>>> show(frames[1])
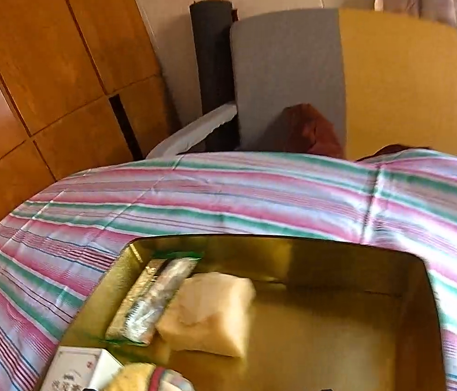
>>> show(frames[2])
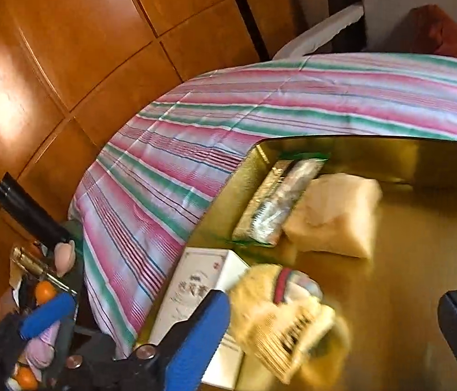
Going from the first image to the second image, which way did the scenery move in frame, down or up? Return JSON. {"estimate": "up"}
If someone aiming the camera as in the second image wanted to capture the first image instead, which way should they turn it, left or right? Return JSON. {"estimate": "right"}
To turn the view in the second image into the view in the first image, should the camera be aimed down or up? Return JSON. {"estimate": "up"}
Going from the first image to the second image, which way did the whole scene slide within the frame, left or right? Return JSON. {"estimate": "right"}
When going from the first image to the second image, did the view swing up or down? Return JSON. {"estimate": "down"}
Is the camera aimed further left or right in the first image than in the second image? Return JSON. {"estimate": "right"}
